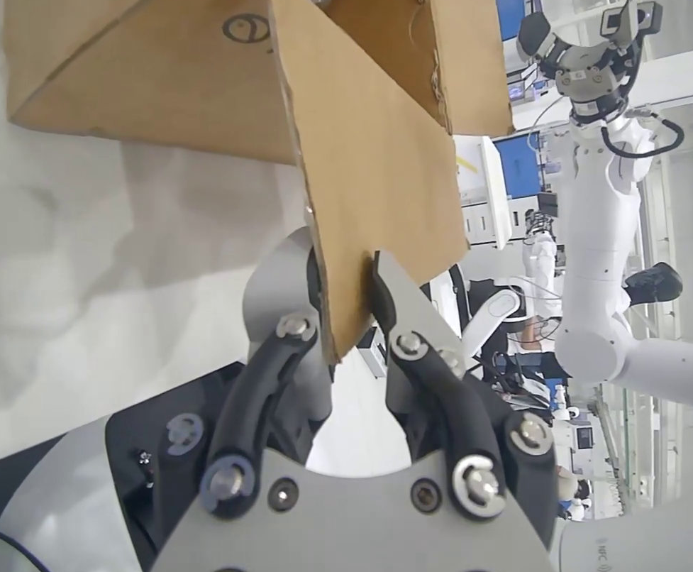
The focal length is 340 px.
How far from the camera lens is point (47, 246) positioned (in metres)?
0.177

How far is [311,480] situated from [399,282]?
0.066 m

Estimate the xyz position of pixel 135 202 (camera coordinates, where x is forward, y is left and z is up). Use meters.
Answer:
(0.218, 0.140, 0.055)

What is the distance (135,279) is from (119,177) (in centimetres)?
6.7

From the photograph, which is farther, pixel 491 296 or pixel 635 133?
pixel 491 296

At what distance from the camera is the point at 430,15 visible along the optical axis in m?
0.331

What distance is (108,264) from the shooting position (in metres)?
0.204

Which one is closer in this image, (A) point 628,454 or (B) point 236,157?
(B) point 236,157

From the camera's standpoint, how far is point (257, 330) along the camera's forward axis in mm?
98

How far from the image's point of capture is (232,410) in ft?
0.240

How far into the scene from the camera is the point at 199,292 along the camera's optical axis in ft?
0.857

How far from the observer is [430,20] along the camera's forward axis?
333 mm

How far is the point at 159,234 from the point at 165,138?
6.5cm

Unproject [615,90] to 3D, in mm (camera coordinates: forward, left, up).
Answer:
(373, -330, 238)

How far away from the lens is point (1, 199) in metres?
0.160

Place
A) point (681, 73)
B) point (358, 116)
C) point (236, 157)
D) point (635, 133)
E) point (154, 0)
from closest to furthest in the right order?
1. point (154, 0)
2. point (358, 116)
3. point (236, 157)
4. point (635, 133)
5. point (681, 73)

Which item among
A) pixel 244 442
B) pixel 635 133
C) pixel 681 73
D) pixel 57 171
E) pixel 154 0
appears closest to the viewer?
pixel 244 442

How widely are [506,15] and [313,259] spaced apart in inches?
183.60

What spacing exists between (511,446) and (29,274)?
225mm

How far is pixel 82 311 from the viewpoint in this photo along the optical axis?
192 millimetres

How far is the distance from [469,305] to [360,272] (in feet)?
7.325

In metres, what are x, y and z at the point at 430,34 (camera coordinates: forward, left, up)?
(0.335, -0.090, 0.270)
